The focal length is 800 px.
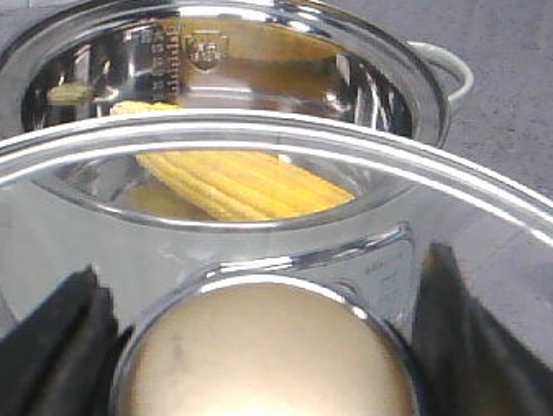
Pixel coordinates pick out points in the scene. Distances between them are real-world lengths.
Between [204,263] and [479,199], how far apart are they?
138mm

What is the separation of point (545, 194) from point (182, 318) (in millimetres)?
525

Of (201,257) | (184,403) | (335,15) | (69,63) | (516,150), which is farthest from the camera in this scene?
(516,150)

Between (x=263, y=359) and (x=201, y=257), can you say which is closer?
(x=263, y=359)

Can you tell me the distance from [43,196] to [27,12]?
0.48 m

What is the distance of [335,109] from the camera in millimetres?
487

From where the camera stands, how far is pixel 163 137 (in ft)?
0.64

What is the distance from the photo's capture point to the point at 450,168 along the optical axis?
0.19m

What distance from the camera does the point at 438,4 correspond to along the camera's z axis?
2.766ft

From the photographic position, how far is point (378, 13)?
812 mm

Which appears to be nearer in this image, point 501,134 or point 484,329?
point 484,329

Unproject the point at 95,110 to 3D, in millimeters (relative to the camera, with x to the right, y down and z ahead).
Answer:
(-107, -57, 475)

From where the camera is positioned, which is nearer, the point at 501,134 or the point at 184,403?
the point at 184,403

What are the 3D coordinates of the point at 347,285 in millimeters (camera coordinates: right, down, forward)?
(25, 27, 283)

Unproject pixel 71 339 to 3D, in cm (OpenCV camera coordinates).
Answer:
(-2.5, 1.6, 10.0)

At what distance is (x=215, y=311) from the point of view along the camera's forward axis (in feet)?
0.36

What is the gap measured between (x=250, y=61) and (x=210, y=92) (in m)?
0.03

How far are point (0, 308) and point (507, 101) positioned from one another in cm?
45.3

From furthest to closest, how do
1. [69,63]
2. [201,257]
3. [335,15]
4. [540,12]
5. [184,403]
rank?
1. [540,12]
2. [335,15]
3. [69,63]
4. [201,257]
5. [184,403]

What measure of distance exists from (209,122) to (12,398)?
120 mm

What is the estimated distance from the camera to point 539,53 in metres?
0.77

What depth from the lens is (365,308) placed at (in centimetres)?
11.0

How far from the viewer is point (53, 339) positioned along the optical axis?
9.6cm
